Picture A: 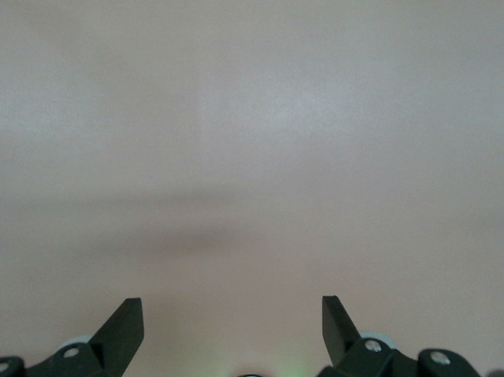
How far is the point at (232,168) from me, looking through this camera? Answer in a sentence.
Relative to the camera, the point at (232,168) sits at a depth of 63.1 cm.
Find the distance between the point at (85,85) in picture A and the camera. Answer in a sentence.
By my estimate, the point at (85,85) in picture A is 59.8 cm from the camera.
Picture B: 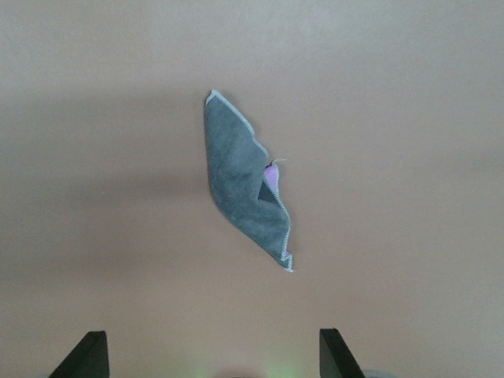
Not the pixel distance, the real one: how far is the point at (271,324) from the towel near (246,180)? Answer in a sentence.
The towel near (246,180) lies at a distance from the point at (271,324) of about 28.8 cm.
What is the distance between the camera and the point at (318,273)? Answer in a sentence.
The picture puts the point at (318,273) at a depth of 61.0 cm.
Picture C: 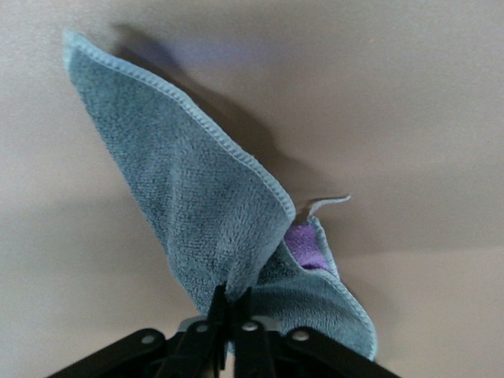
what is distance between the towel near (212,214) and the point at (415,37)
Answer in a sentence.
The estimated distance from the point at (415,37) to the towel near (212,214) is 11.4 cm.
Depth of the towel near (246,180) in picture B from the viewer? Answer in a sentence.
The distance from the camera to the towel near (246,180) in picture B comes out to 51.9 cm.
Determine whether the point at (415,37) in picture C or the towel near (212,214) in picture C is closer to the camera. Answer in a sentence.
Of the two, the point at (415,37) in picture C and the towel near (212,214) in picture C, the one nearest the camera is the point at (415,37) in picture C.
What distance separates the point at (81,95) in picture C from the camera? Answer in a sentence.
The distance from the camera to the point at (81,95) in picture C comes out to 13.9 cm.
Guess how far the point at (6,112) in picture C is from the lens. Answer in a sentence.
The point at (6,112) in picture C has a depth from the camera of 15.9 cm.
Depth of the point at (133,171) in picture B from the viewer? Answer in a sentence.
The distance from the camera to the point at (133,171) in picture B is 52.6 cm.
